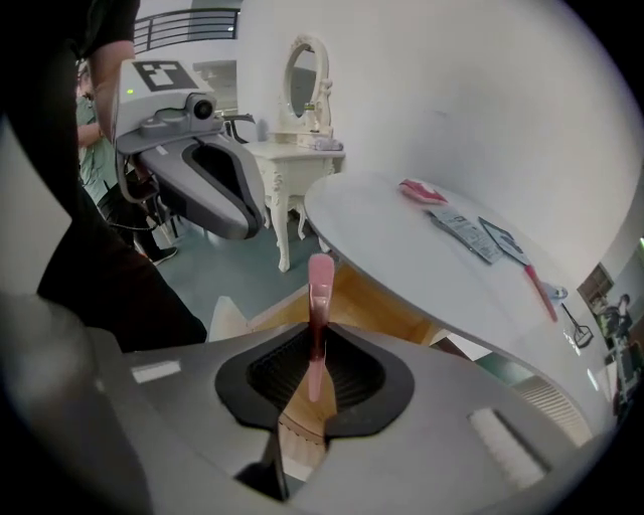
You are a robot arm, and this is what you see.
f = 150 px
- Could you check if the white dressing table @ (292, 151) is closer to the camera than 400 mm?
- no
- quick check: the spot at (232, 248) or the spot at (349, 299) closer to cam?
- Going with the spot at (349, 299).
- Find the distance between the spot at (383, 217) and the camera. [millimeters]
- Roughly 226 mm from the viewpoint.
- How far does the spot at (349, 299) sit from the white dressing table @ (292, 151) (millimeters)?
- That's roughly 755 mm.
